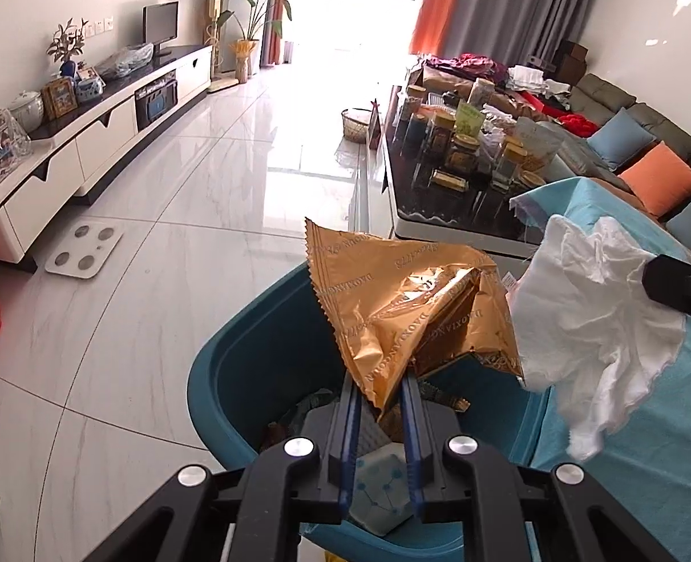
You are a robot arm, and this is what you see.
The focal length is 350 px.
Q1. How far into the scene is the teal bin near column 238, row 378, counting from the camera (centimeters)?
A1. 23.4 cm

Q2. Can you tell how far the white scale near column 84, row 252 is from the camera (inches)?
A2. 43.3 in

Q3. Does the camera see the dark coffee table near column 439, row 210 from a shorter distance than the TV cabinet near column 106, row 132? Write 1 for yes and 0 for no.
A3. 1

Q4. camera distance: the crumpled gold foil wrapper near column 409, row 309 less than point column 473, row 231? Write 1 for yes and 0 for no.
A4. 1

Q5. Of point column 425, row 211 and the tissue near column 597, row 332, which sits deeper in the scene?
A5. point column 425, row 211

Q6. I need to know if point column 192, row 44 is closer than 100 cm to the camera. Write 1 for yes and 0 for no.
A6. 0

